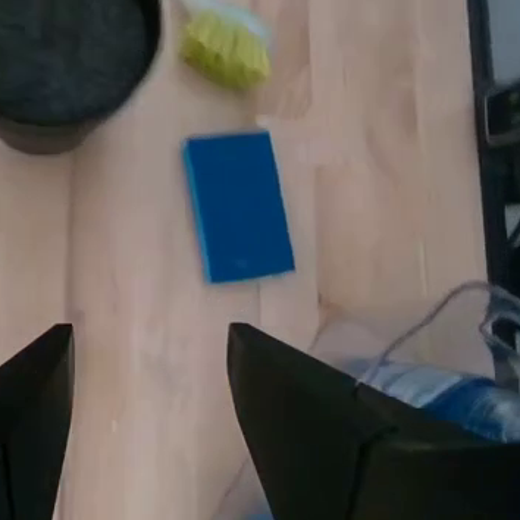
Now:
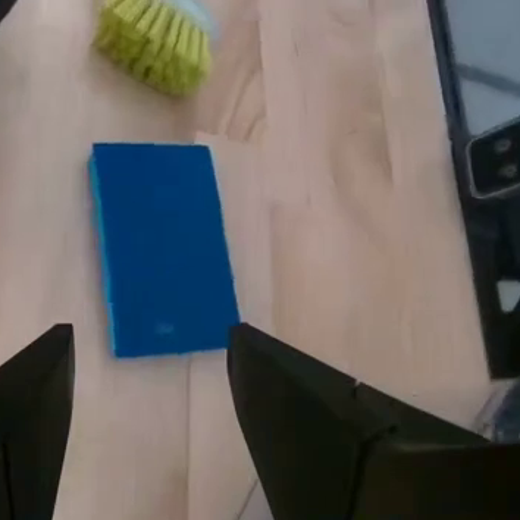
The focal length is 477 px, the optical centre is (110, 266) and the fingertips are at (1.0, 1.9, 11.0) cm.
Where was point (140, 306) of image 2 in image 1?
[225, 249]
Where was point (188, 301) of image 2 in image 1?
[257, 244]
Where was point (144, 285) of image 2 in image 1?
[227, 235]
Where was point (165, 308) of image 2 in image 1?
[241, 250]
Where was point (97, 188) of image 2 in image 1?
[192, 174]
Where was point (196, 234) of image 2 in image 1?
[261, 198]
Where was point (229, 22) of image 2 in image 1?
[281, 18]
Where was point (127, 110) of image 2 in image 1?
[207, 102]
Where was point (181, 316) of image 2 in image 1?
[251, 254]
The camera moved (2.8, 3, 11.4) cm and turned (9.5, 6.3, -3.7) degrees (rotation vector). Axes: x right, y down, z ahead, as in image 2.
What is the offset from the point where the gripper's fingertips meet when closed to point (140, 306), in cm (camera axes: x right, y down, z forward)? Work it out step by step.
Match in image 1: (225, 249)
Lens distortion: small
Without the rotation = (225, 249) rotated by (-9.5, -6.3, 3.7) degrees = (170, 334)
Parallax in x = 170 - 140 = 30 px
Pixels from centre = 170 - 110 = 60 px
Depth = (focal length * move right - pixels from centre * move ahead) / parallax = (477 * 2.8 - 60 * 11.4) / 30 = (1335.6 - 684) / 30 = 651.6 / 30 = 21.7 cm
Right of the camera = (x - centre x) * depth / focal length = (140 - 110) * 21.7 / 477 = 1.4 cm
Down from the camera = (y - centre y) * depth / focal length = (306 - 266) * 21.7 / 477 = 1.8 cm
Offset = (right, down, depth) - fingertips = (1.4, 1.8, 21.7) - (1.0, 1.9, 11.0) = (0.4, -0.1, 10.7) cm
If I closed now, would that point be between the fingertips? no
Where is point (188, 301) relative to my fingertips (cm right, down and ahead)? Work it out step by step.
Match in image 1: (257, 244)
Lens distortion: small
Without the rotation = (257, 244) rotated by (-9.5, -6.3, 3.7) degrees = (201, 331)
Parallax in y = 331 - 301 = 30 px
Pixels from centre = 331 - 266 = 65 px
Depth = (focal length * move down - pixels from centre * move ahead) / parallax = (477 * 3 - 65 * 11.4) / 30 = (1431 - 741) / 30 = 690 / 30 = 23.0 cm
Right of the camera = (x - centre x) * depth / focal length = (188 - 110) * 23.0 / 477 = 3.8 cm
Down from the camera = (y - centre y) * depth / focal length = (301 - 266) * 23.0 / 477 = 1.7 cm
Offset = (right, down, depth) - fingertips = (3.8, 1.7, 23.0) - (1.0, 1.9, 11.0) = (2.8, -0.2, 12.0) cm
If I closed now, would that point be between the fingertips? no
